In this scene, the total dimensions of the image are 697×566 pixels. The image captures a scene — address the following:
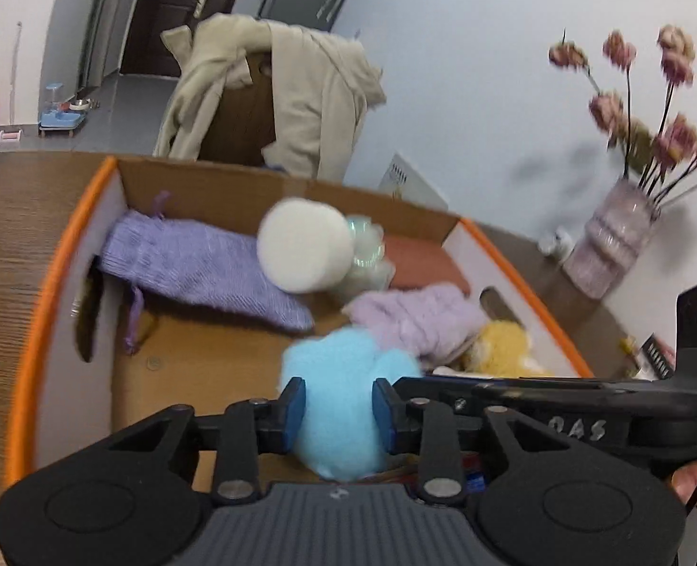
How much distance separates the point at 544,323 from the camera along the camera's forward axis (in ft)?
0.856

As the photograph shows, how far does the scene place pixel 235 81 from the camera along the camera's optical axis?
74.2cm

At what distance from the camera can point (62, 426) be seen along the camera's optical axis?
91mm

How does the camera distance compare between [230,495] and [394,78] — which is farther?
[394,78]

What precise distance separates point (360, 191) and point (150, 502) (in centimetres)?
28.2

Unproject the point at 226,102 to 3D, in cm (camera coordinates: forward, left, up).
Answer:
(76.0, 29.7, 44.9)

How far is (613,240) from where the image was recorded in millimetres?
523

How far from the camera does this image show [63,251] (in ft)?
0.405

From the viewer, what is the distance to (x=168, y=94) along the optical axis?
9.304 ft

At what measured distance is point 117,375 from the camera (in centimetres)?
16.2

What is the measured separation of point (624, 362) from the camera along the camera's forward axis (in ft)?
1.477

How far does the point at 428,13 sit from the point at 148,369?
1703mm

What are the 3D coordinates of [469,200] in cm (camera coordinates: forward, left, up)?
(104.1, -37.5, 25.9)

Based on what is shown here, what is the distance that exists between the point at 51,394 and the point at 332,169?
0.896m

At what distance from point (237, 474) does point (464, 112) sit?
4.092ft

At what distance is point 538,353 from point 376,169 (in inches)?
55.27

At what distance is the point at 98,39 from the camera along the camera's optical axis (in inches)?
84.55

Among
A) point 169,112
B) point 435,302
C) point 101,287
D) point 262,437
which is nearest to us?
point 262,437

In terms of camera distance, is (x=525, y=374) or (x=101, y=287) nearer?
(x=101, y=287)

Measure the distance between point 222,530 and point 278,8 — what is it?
2.893 m

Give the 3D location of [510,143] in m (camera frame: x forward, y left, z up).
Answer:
(0.893, -0.467, 0.406)

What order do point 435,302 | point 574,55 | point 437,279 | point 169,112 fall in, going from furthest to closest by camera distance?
point 169,112 > point 574,55 > point 437,279 > point 435,302

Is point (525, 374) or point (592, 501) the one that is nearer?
point (592, 501)
